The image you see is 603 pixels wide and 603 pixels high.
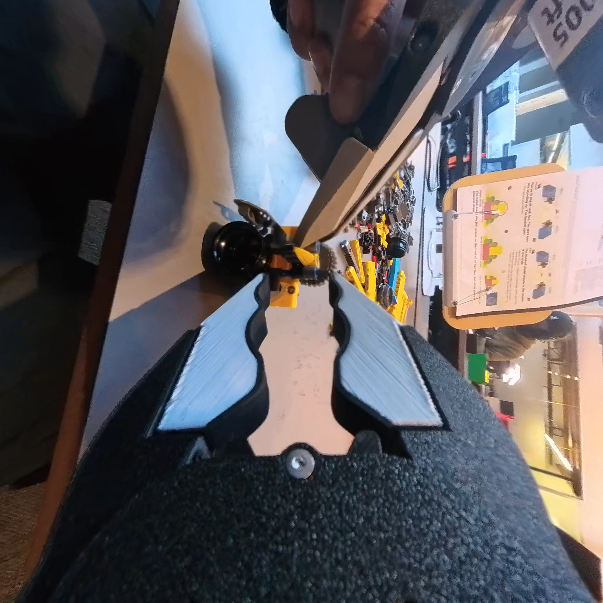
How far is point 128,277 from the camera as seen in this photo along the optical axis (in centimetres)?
11.8

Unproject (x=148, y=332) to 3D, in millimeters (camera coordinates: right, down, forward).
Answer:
(-76, 16, 126)

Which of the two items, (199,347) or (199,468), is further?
(199,347)

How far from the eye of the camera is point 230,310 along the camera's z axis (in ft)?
0.339

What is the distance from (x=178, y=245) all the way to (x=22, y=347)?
13.8 centimetres

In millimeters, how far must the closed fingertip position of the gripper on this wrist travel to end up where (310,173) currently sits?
134

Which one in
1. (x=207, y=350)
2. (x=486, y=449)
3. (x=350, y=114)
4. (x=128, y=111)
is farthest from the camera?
(x=128, y=111)

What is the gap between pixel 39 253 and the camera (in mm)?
177

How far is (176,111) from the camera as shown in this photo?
0.134 m

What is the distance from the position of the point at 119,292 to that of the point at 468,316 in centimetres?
67.8

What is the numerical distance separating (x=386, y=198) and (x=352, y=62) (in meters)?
0.317

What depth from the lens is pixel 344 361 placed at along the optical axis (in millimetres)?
80

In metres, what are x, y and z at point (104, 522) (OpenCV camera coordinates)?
(-0.036, 0.041, 0.046)

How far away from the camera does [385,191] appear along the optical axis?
398 mm

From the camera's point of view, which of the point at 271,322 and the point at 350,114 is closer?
the point at 350,114

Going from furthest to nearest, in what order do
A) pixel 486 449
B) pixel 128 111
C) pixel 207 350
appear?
pixel 128 111
pixel 207 350
pixel 486 449

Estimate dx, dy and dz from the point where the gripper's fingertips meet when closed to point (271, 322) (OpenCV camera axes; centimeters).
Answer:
(-2.3, 3.1, 4.5)

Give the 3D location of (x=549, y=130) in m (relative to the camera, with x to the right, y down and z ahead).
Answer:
(4.149, -2.863, 4.228)

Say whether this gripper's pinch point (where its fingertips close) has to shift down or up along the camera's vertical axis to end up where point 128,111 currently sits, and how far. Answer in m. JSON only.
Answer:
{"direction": "up", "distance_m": 0.147}

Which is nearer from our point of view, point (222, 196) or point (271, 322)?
point (222, 196)

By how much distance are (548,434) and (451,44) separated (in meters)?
6.844

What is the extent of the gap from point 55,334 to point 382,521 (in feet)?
0.795

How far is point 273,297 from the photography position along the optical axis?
0.163 meters

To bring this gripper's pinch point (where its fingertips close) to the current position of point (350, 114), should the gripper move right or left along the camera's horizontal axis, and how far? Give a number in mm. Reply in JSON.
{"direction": "right", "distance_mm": 24}

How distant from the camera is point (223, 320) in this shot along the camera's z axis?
98mm

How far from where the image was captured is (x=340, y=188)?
124mm

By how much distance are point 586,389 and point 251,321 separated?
7032 millimetres
